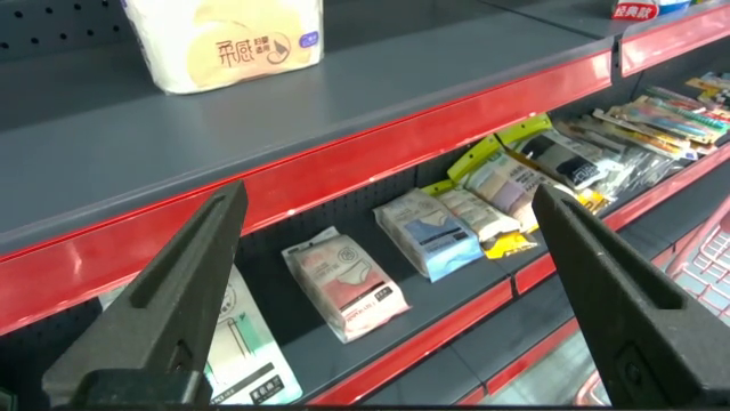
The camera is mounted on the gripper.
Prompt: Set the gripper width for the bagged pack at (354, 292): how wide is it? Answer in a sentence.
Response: I'd put it at 0.125 m.

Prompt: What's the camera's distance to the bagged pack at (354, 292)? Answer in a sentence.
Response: That's 0.627 m.

